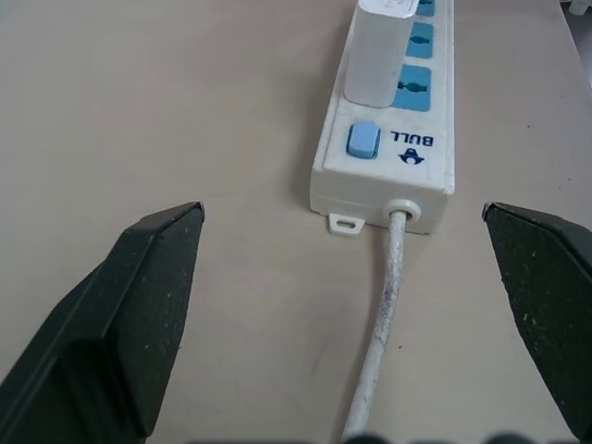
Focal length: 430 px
Determine the physical width of the blue rocker switch. I need it in metres. Tell me briefly.

The blue rocker switch is roughly 0.012 metres across.

Depth reading at the blue rocker switch? I need it in metres. Tell me briefly.

Seen from the camera, the blue rocker switch lies at a depth of 0.175 metres.

